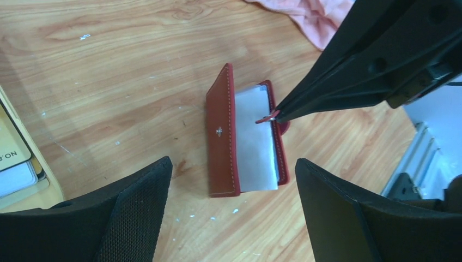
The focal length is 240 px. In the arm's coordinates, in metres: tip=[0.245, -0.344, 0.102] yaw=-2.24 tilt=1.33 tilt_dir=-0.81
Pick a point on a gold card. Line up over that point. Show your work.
Gold card: pixel (14, 153)
Going straight down, the gripper lands at: (186, 185)
Gap right in the image ~ -0.123 m
Gap up in the image ~ 0.002 m
Image right, in the arm's axes = (cos(yaw), sin(yaw)) = (cos(-2.24), sin(-2.24)) = (-0.620, -0.784)
Image up, in the arm's axes = (-sin(yaw), cos(yaw)) = (0.784, -0.620)
Move = gap right * image right + gap up * image up = -0.123 * (-0.620, -0.784) + 0.002 * (0.784, -0.620) = (0.078, 0.095) m
New position = tip + move = (0.245, -0.344) + (0.078, 0.095) = (0.323, -0.249) m
Length of the move = sqrt(0.078**2 + 0.095**2) = 0.123 m
Lined up before the move (within 0.02 m)? 0.123 >= 0.02, so no
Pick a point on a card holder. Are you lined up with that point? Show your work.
Card holder: pixel (245, 156)
Going straight down, the gripper lands at: (186, 185)
Gap right in the image ~ 0.035 m
Gap up in the image ~ 0.022 m
Image right, in the arm's axes = (cos(yaw), sin(yaw)) = (cos(-2.24), sin(-2.24)) = (-0.620, -0.784)
Image up, in the arm's axes = (-sin(yaw), cos(yaw)) = (0.784, -0.620)
Move = gap right * image right + gap up * image up = 0.035 * (-0.620, -0.784) + 0.022 * (0.784, -0.620) = (-0.004, -0.041) m
New position = tip + move = (0.245, -0.344) + (-0.004, -0.041) = (0.241, -0.385) m
Length of the move = sqrt((-0.004)**2 + (-0.041)**2) = 0.041 m
Lined up (within 0.02 m)? 0.041 >= 0.02, so no
